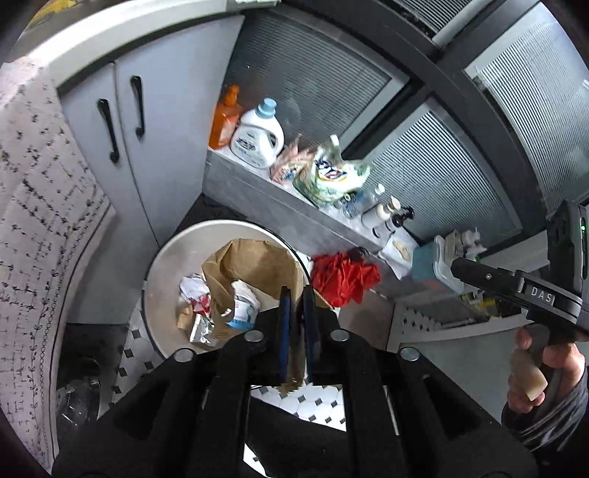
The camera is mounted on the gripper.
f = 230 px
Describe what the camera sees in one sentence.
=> A black gripper is over a round, pale bin holding crumpled brown paper and other rubbish, with grey cabinets and a ledge of bottles and bags nearby, and a hand holding a black device on the right.
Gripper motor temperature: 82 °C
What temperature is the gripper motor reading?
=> 82 °C
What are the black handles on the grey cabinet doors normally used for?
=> Pulling the doors open and shut
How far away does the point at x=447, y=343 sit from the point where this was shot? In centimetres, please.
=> 84.2
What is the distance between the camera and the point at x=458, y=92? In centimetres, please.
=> 36.6
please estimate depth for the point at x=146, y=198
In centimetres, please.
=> 44.8
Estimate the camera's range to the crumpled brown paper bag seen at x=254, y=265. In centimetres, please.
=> 14.6
